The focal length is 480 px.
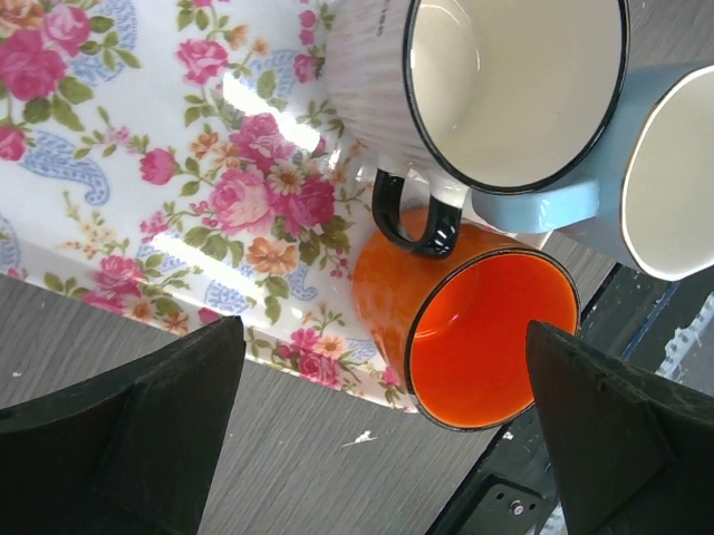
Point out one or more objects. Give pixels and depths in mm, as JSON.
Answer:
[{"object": "floral tray", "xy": [86, 167], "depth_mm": 209}, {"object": "orange cup", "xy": [476, 334], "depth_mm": 262}]

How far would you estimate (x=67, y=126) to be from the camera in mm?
203

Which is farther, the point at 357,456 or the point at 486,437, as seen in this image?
the point at 486,437

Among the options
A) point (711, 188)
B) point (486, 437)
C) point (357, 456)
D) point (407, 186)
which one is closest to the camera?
point (711, 188)

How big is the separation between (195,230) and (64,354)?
8.7 cm

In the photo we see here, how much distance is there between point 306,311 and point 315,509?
14.6 cm

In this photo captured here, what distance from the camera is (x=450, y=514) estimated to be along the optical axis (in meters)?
0.36

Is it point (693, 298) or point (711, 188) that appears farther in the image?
point (693, 298)

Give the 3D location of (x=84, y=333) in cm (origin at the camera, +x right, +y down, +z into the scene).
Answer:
(-12.9, 3.1, 23.6)

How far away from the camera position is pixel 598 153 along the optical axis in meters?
0.17

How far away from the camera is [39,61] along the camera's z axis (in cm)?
19.3

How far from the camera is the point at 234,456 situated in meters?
0.28

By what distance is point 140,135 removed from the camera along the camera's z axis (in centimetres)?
21.1

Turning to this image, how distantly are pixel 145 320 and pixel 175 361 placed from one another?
0.421ft

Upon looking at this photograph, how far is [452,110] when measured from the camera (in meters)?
0.25

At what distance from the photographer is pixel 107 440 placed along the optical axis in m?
0.08

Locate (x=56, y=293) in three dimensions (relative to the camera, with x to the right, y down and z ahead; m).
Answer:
(-0.135, 0.012, 0.226)
